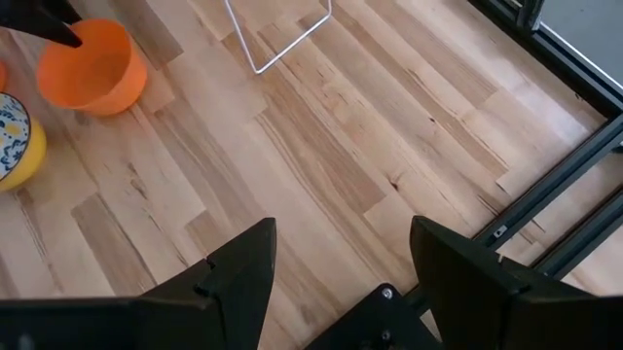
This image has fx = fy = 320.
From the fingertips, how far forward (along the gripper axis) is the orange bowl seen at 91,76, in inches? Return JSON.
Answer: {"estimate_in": 13}
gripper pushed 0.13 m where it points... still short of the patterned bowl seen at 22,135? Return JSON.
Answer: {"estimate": true}
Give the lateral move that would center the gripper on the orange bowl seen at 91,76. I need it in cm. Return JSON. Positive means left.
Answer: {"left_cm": 30}
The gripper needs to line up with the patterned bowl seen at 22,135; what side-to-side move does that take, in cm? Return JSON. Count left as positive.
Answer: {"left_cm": 34}
